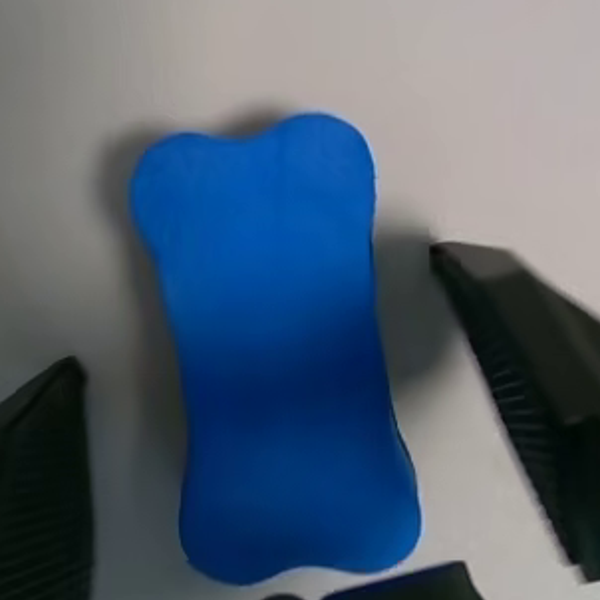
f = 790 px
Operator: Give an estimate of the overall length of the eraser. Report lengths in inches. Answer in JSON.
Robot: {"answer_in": 3}
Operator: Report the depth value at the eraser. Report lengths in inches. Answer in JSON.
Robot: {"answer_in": 5}
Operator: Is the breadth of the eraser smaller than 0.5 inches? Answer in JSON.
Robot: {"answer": false}
